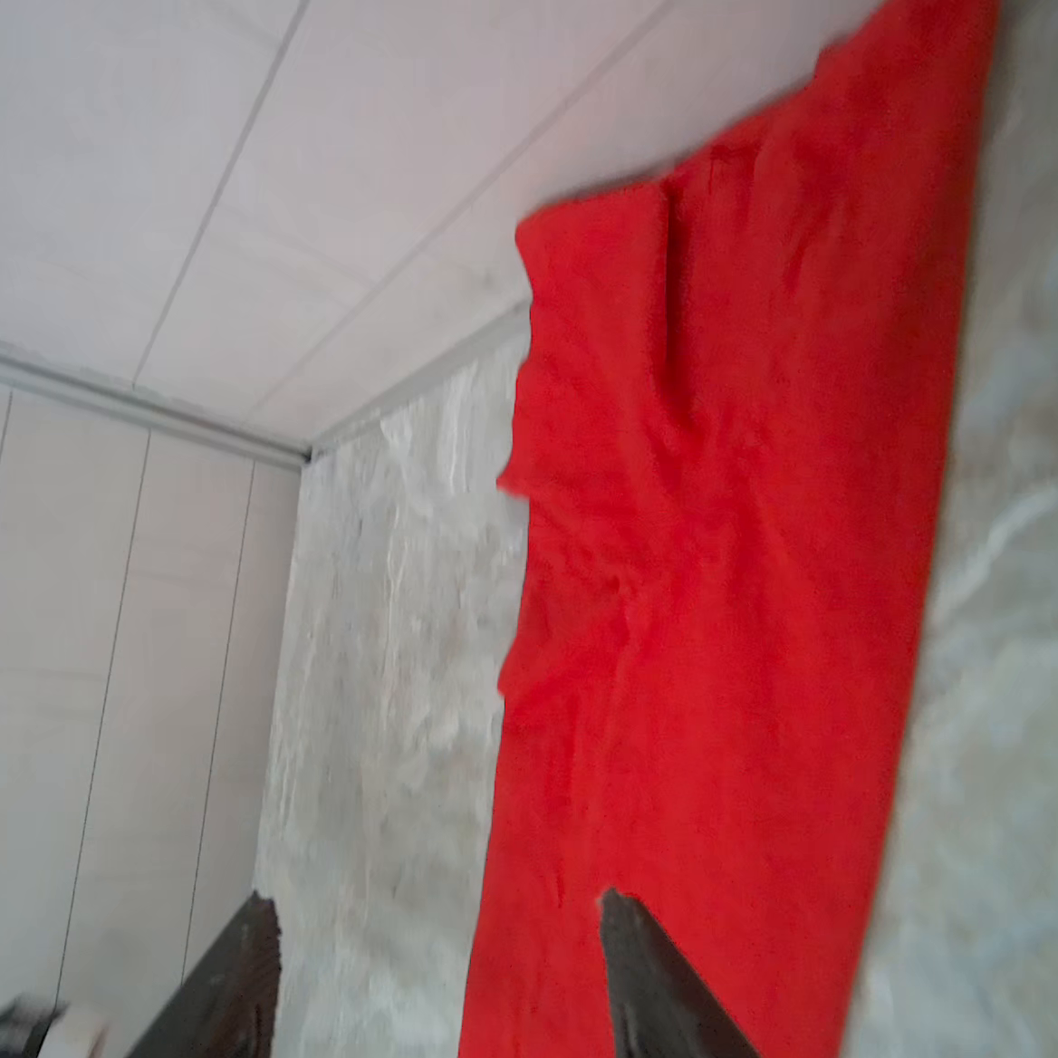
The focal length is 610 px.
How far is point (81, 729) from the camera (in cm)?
66.1
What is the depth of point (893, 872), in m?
0.207
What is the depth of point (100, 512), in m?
0.680
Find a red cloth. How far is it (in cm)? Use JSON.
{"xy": [739, 371], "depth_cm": 27.8}
